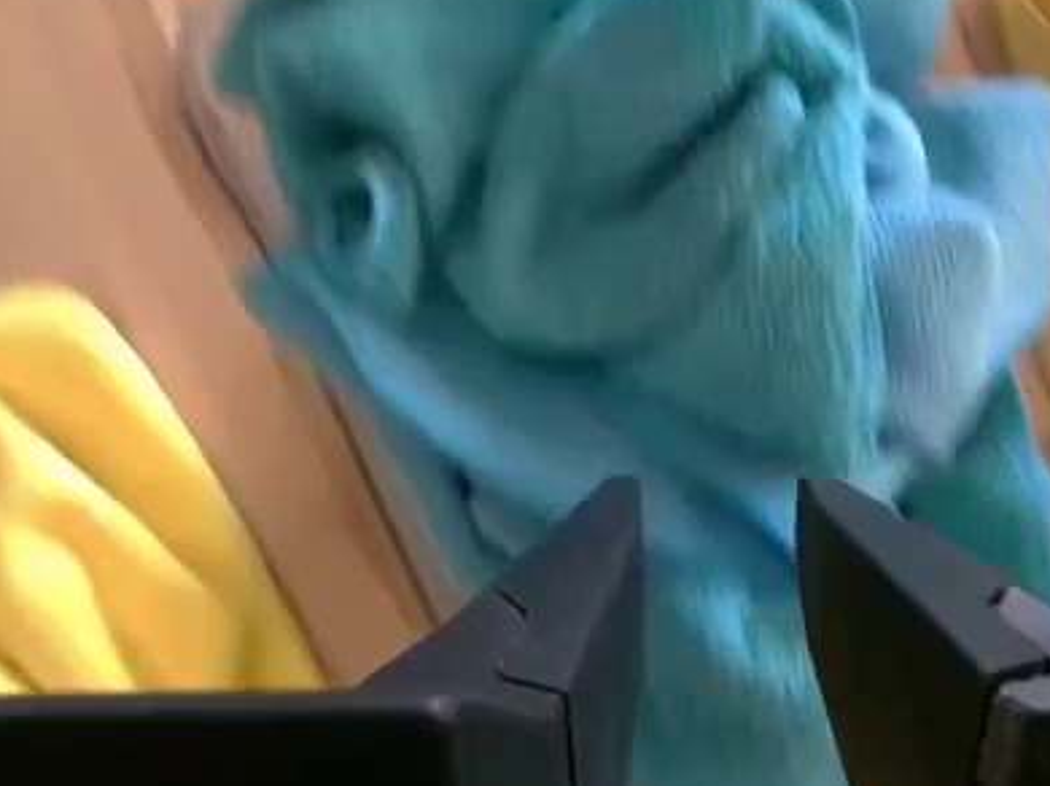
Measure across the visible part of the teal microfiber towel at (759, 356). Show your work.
Actual size ≈ 15.8 cm
Endpoints: (322, 366), (1017, 351)
Apparent size = sqrt((1017 - 322)^2 + (366 - 351)^2) = 695 px
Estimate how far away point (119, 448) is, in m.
0.26
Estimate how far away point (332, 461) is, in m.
0.27
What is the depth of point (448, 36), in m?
0.17
